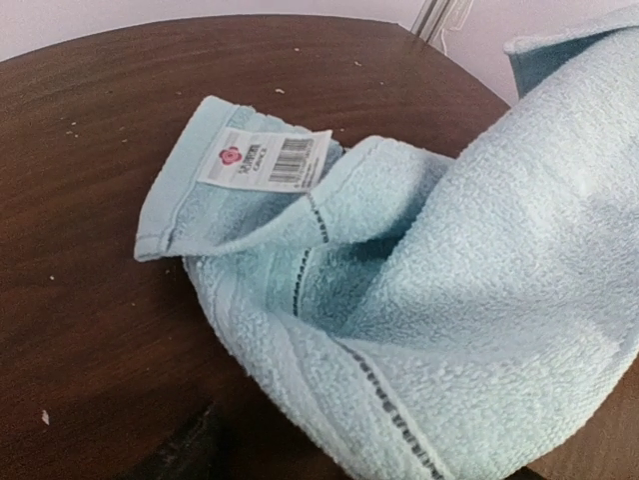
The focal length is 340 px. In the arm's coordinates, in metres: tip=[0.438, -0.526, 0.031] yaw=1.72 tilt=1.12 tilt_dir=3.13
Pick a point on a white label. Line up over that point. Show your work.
White label: at (247, 160)
Spot straight below the gripper: (331, 424)
Error right in the image ≈ -0.041 m
Error up in the image ≈ 0.088 m
Image right, in the arm's axes = (cos(yaw), sin(yaw)) = (cos(1.72), sin(1.72)) = (-0.149, 0.989)
Image up, in the arm's axes = (-sin(yaw), cos(yaw)) = (-0.989, -0.149)
Move = error right · image right + error up · image up = -0.041 · (-0.149, 0.989) + 0.088 · (-0.989, -0.149) = (-0.081, -0.054) m
Goal = tip + move = (0.438, -0.526) + (-0.081, -0.054) = (0.357, -0.580) m
Length of the move = √((-0.081)² + (-0.054)²) = 0.097 m
Already lined up (within 0.02 m)? 0.097 ≥ 0.02, so no
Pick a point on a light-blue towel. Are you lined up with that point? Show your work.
Light-blue towel: at (433, 310)
Spot straight below the gripper: (331, 424)
Error right in the image ≈ 0.026 m
Error up in the image ≈ 0.032 m
Image right, in the arm's axes = (cos(yaw), sin(yaw)) = (cos(1.72), sin(1.72)) = (-0.149, 0.989)
Image up, in the arm's axes = (-sin(yaw), cos(yaw)) = (-0.989, -0.149)
Move = error right · image right + error up · image up = 0.026 · (-0.149, 0.989) + 0.032 · (-0.989, -0.149) = (-0.036, 0.021) m
Goal = tip + move = (0.438, -0.526) + (-0.036, 0.021) = (0.402, -0.505) m
Length of the move = √((-0.036)² + 0.021²) = 0.042 m
Lined up (within 0.02 m)? 0.042 ≥ 0.02, so no
